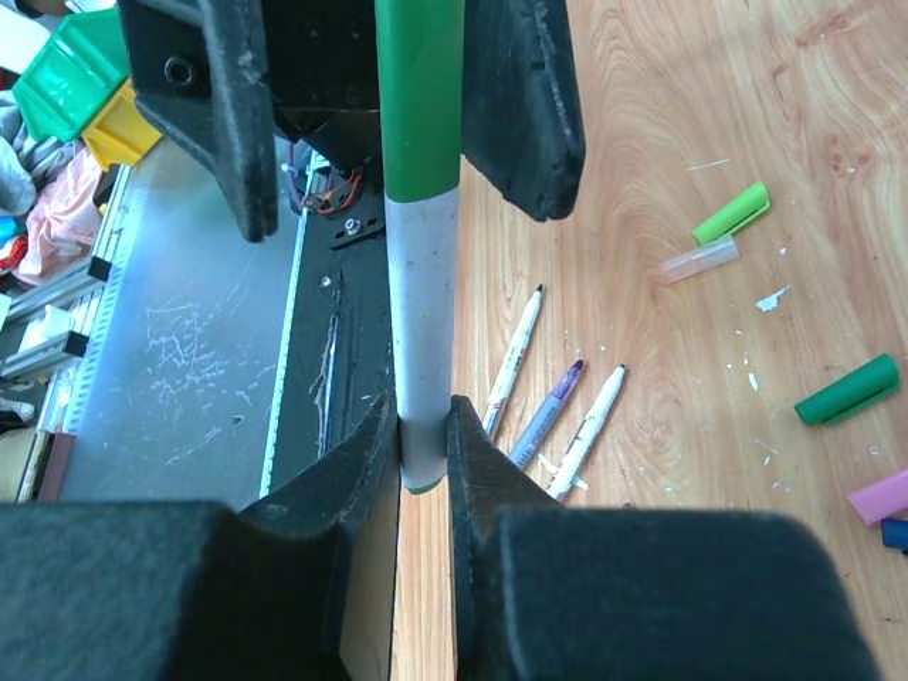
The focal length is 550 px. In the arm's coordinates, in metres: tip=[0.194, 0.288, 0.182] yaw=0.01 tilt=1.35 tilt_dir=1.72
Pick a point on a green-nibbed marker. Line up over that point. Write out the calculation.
Green-nibbed marker: pixel (420, 31)
Spot straight below the gripper: (609, 497)
Error right in the picture ~ 0.051 m (measured in the arm's xy plane; from this camera angle, the point appears left of the landing spot)
Error up in the picture ~ 0.020 m
Picture right, in the arm's axes = (cos(yaw), sin(yaw)) = (cos(0.01), sin(0.01)) = (1.000, 0.010)
Picture up, in the arm's axes = (-sin(yaw), cos(yaw)) = (-0.010, 1.000)
Move = error right * picture right + error up * picture up = 0.051 * (1.000, 0.010) + 0.020 * (-0.010, 1.000) = (0.051, 0.021) m
Goal = tip + move = (0.194, 0.288) + (0.051, 0.021) = (0.245, 0.309) m
Distance to move = sqrt(0.051**2 + 0.021**2) = 0.055 m
Lined up before moving (within 0.02 m)? 0.055 >= 0.02, so no
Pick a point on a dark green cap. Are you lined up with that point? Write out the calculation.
Dark green cap: pixel (868, 383)
Spot straight below the gripper: (609, 497)
Error right in the picture ~ 0.119 m
Error up in the picture ~ 0.035 m
Picture right, in the arm's axes = (cos(yaw), sin(yaw)) = (cos(0.01), sin(0.01)) = (1.000, 0.010)
Picture up, in the arm's axes = (-sin(yaw), cos(yaw)) = (-0.010, 1.000)
Move = error right * picture right + error up * picture up = 0.119 * (1.000, 0.010) + 0.035 * (-0.010, 1.000) = (0.119, 0.036) m
Goal = tip + move = (0.194, 0.288) + (0.119, 0.036) = (0.313, 0.324) m
Distance to move = sqrt(0.119**2 + 0.036**2) = 0.124 m
Lined up (within 0.02 m)? 0.124 >= 0.02, so no
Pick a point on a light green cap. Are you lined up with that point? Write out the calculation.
Light green cap: pixel (752, 205)
Spot straight below the gripper: (609, 497)
Error right in the picture ~ 0.096 m
Error up in the picture ~ 0.139 m
Picture right, in the arm's axes = (cos(yaw), sin(yaw)) = (cos(0.01), sin(0.01)) = (1.000, 0.010)
Picture up, in the arm's axes = (-sin(yaw), cos(yaw)) = (-0.010, 1.000)
Move = error right * picture right + error up * picture up = 0.096 * (1.000, 0.010) + 0.139 * (-0.010, 1.000) = (0.095, 0.140) m
Goal = tip + move = (0.194, 0.288) + (0.095, 0.140) = (0.289, 0.428) m
Distance to move = sqrt(0.095**2 + 0.140**2) = 0.169 m
Lined up (within 0.02 m)? 0.169 >= 0.02, so no
